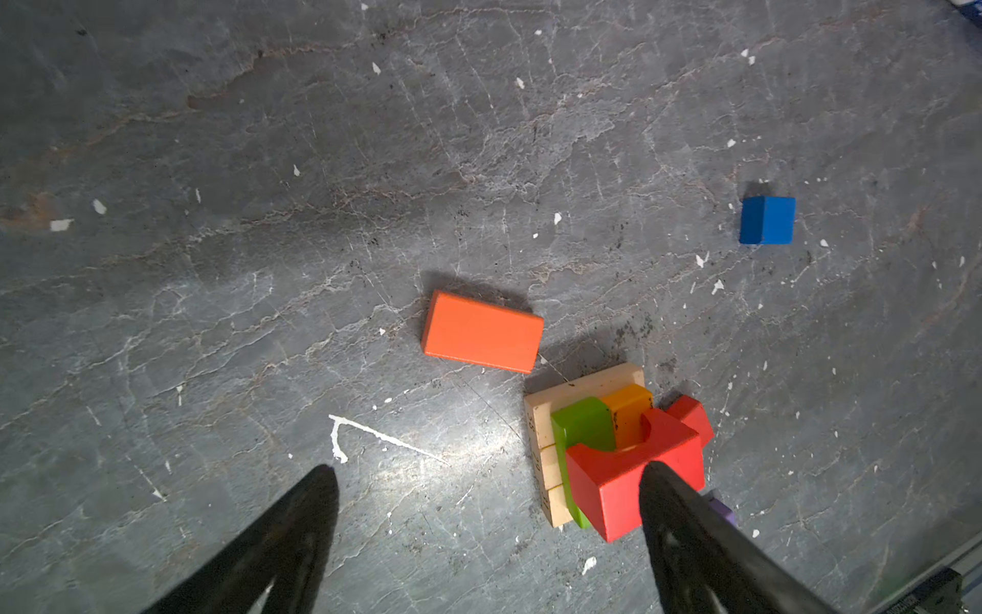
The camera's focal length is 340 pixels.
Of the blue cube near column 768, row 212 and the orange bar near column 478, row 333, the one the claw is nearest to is the orange bar.
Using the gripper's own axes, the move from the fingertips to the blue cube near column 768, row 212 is 19 centimeters right, 3 centimeters up and 16 centimeters forward.
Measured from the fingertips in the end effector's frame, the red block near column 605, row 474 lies 5 centimeters right, 5 centimeters down and 4 centimeters forward.
